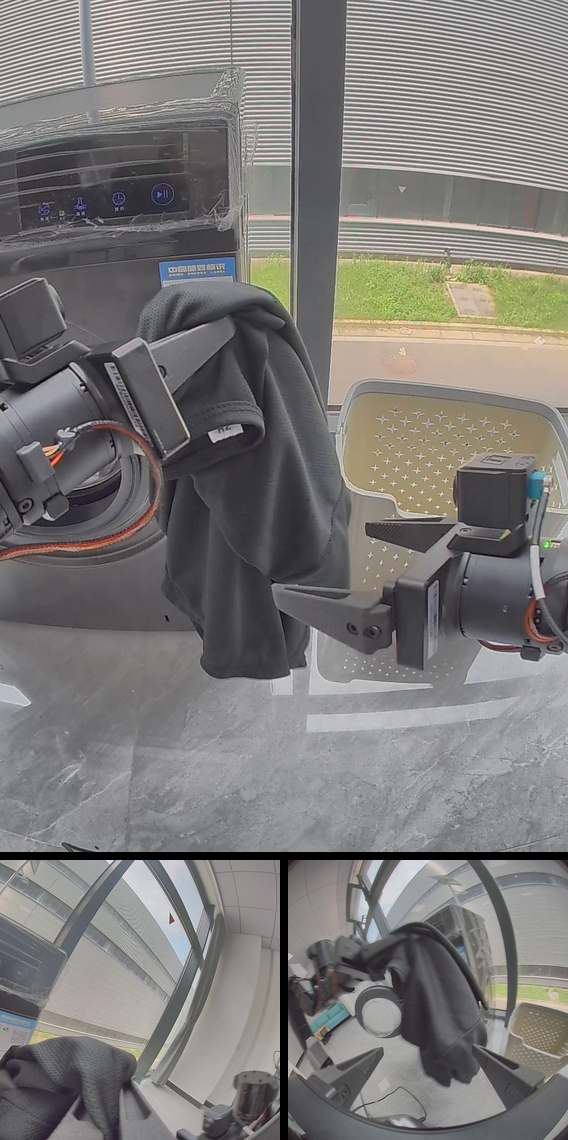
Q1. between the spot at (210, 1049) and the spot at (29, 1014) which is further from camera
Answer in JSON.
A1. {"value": "spot at (210, 1049)"}

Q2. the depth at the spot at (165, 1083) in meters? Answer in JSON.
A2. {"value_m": 1.95}

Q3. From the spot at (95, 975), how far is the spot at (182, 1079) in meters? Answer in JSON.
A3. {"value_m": 1.99}

